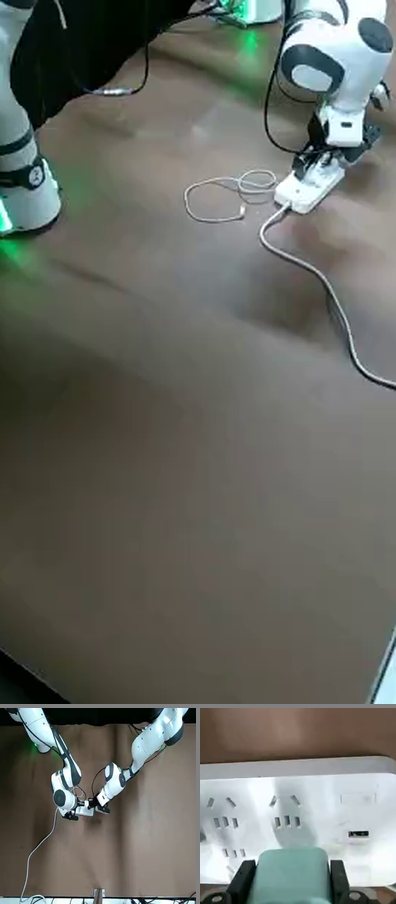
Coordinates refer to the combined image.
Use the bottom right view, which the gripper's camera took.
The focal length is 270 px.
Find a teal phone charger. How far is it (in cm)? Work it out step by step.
Location: (288, 880)
Endpoints: (249, 894), (330, 894)
Span in the image = 330 - 249 = 81 px
True span ≈ 3.7 cm
Depth = focal length × true span / span in the image = 270 × 3.7 / 81 = 12.3 cm
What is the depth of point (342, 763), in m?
0.166
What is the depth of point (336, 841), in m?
0.172
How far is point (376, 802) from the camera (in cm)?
15.7
